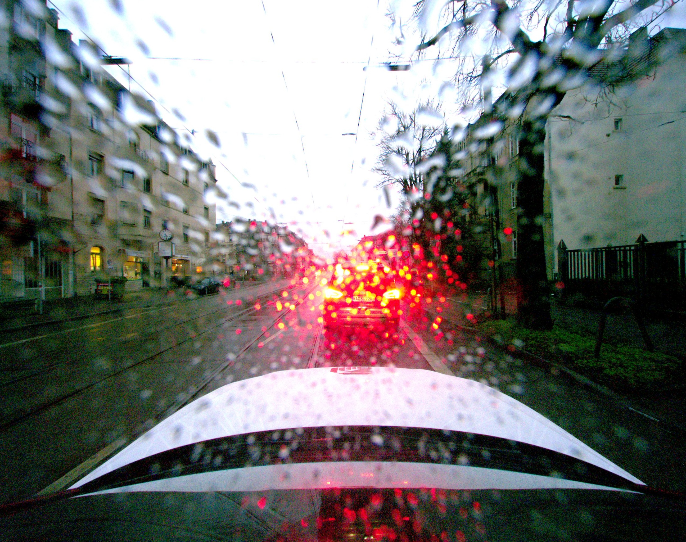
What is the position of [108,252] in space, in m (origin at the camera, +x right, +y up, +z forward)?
(-18.61, 1.27, 19.93)

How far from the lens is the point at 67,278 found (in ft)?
55.6

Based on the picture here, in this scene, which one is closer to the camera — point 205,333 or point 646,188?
point 205,333

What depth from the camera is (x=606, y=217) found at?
1762cm

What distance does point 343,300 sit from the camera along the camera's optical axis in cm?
568

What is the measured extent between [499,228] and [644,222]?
60.5ft

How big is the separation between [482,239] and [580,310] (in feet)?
47.3

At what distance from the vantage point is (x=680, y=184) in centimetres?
1508

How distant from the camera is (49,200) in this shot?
52.0 feet

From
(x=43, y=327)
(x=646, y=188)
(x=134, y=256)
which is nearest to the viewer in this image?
(x=43, y=327)

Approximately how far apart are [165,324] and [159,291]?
1739 centimetres

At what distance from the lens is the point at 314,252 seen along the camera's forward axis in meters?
47.8

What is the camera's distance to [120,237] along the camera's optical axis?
20.8 m

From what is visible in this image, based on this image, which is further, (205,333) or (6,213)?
(6,213)

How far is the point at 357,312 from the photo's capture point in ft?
18.3

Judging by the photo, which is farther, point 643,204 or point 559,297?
point 643,204

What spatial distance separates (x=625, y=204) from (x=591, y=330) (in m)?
19.5

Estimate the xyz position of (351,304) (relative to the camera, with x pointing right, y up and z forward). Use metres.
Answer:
(0.08, -0.75, 5.61)

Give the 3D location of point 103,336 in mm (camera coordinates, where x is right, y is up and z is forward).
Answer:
(-6412, -1742, 6736)

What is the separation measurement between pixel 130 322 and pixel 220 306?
354 cm

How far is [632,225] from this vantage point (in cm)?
1753

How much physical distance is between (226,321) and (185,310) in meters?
4.47

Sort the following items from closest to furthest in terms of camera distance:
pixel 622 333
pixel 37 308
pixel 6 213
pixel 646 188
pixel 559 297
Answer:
pixel 622 333 < pixel 559 297 < pixel 37 308 < pixel 6 213 < pixel 646 188
